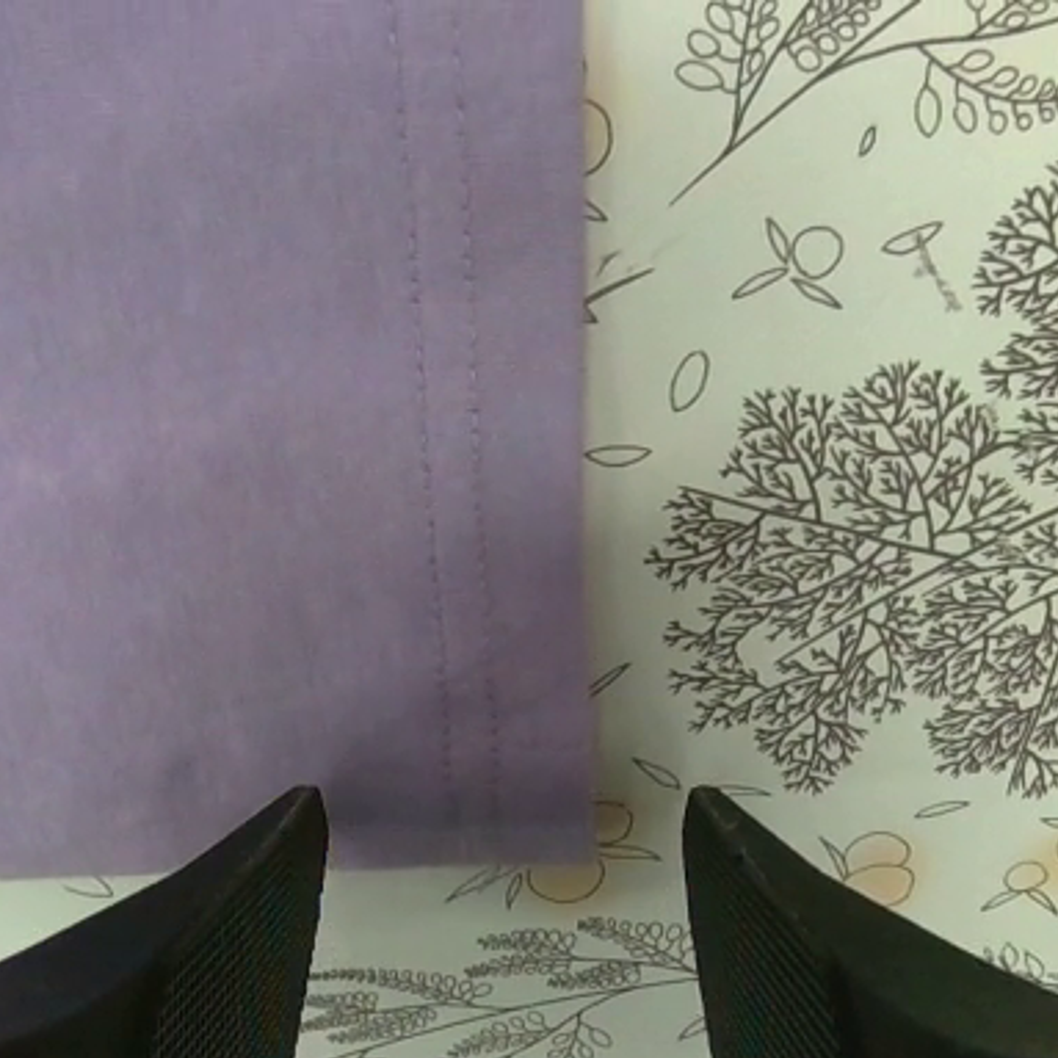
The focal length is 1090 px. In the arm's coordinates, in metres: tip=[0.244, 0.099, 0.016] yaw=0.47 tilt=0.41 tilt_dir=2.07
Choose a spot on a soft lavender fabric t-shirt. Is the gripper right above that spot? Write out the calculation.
Soft lavender fabric t-shirt: pixel (103, 357)
Where the gripper would land: (503, 785)
Offset right in the picture ≈ -0.047 m
Offset up in the picture ≈ 0.061 m
Picture right, in the arm's axes = (cos(yaw), sin(yaw)) = (cos(0.47), sin(0.47)) = (0.892, 0.453)
Picture up, in the arm's axes = (-sin(yaw), cos(yaw)) = (-0.453, 0.892)
Move = offset right × picture right + offset up × picture up = -0.047 × (0.892, 0.453) + 0.061 × (-0.453, 0.892) = (-0.070, 0.033) m
Goal = tip + move = (0.244, 0.099) + (-0.070, 0.033) = (0.174, 0.132) m
Distance to move = √((-0.070)² + 0.033²) = 0.077 m
Lined up (within 0.02 m)? 0.077 ≥ 0.02, so no
